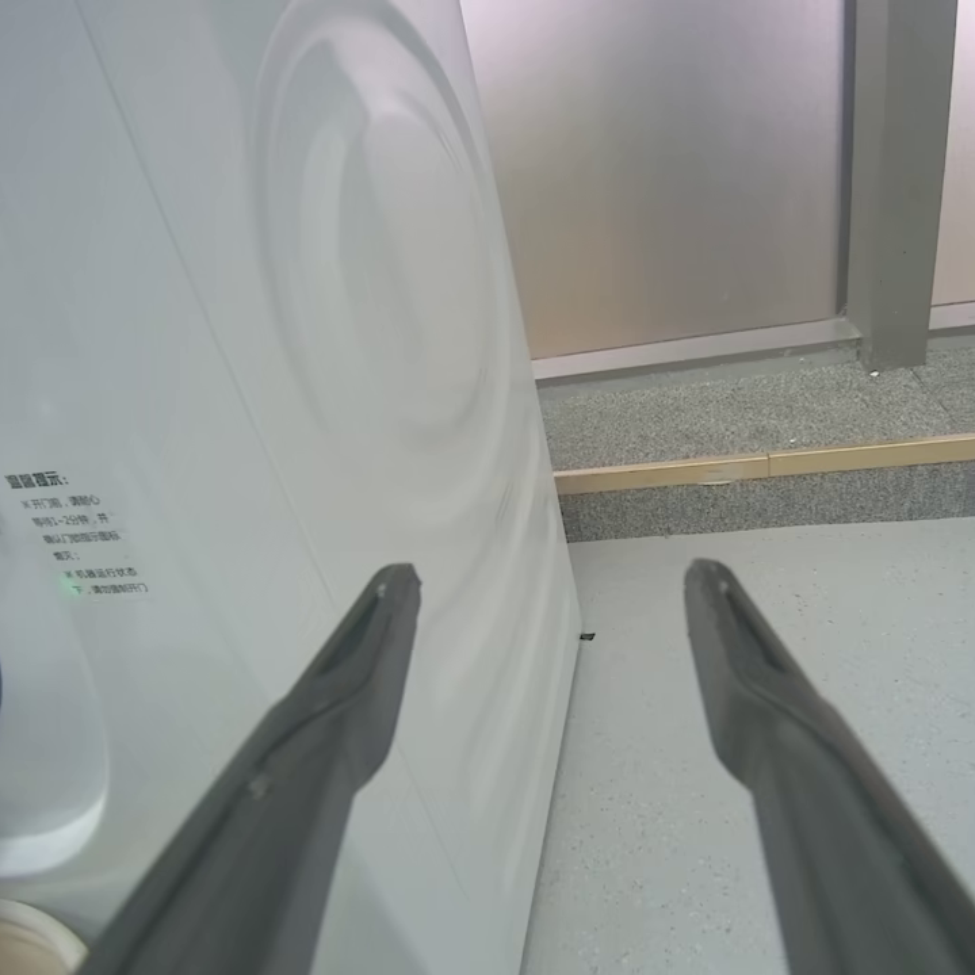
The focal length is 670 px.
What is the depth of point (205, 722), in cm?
25.1
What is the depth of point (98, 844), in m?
0.315
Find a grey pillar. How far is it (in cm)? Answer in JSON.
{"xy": [902, 76], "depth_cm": 83.3}
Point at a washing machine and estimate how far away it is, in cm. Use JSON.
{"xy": [107, 347], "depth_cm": 18.5}
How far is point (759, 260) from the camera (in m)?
1.066
